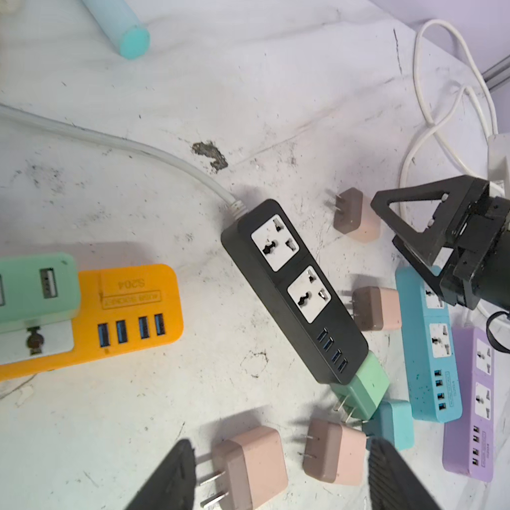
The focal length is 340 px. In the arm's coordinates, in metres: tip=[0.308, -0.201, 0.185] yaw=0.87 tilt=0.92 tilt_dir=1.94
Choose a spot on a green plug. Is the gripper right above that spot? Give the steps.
Green plug: at (363, 392)
Going straight down, the gripper lands at: (153, 417)
Error right in the image ≈ 0.172 m
Error up in the image ≈ 0.012 m
Image right, in the arm's axes = (cos(yaw), sin(yaw)) = (cos(0.87), sin(0.87)) = (0.645, 0.764)
Image up, in the arm's axes = (-sin(yaw), cos(yaw)) = (-0.764, 0.645)
Move = error right × image right + error up × image up = 0.172 × (0.645, 0.764) + 0.012 × (-0.764, 0.645) = (0.102, 0.139) m
Target = tip + move = (0.308, -0.201) + (0.102, 0.139) = (0.410, -0.062) m
Length of the move = √(0.102² + 0.139²) = 0.172 m
Lined up (within 0.02 m)? 0.172 ≥ 0.02, so no
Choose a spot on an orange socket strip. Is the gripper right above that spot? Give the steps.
Orange socket strip: at (128, 293)
Going straight down, the gripper lands at: (153, 417)
Error right in the image ≈ -0.030 m
Error up in the image ≈ 0.069 m
Image right, in the arm's axes = (cos(yaw), sin(yaw)) = (cos(0.87), sin(0.87)) = (0.645, 0.764)
Image up, in the arm's axes = (-sin(yaw), cos(yaw)) = (-0.764, 0.645)
Move = error right × image right + error up × image up = -0.030 × (0.645, 0.764) + 0.069 × (-0.764, 0.645) = (-0.072, 0.022) m
Target = tip + move = (0.308, -0.201) + (-0.072, 0.022) = (0.236, -0.179) m
Length of the move = √((-0.072)² + 0.022²) = 0.075 m
Lined up (within 0.02 m)? 0.075 ≥ 0.02, so no
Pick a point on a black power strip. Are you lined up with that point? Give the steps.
Black power strip: at (264, 245)
Going straight down, the gripper lands at: (153, 417)
Error right in the image ≈ 0.063 m
Error up in the image ≈ 0.117 m
Image right, in the arm's axes = (cos(yaw), sin(yaw)) = (cos(0.87), sin(0.87)) = (0.645, 0.764)
Image up, in the arm's axes = (-sin(yaw), cos(yaw)) = (-0.764, 0.645)
Move = error right × image right + error up × image up = 0.063 × (0.645, 0.764) + 0.117 × (-0.764, 0.645) = (-0.049, 0.124) m
Target = tip + move = (0.308, -0.201) + (-0.049, 0.124) = (0.259, -0.077) m
Length of the move = √((-0.049)² + 0.124²) = 0.133 m
Lined up (within 0.02 m)? 0.133 ≥ 0.02, so no
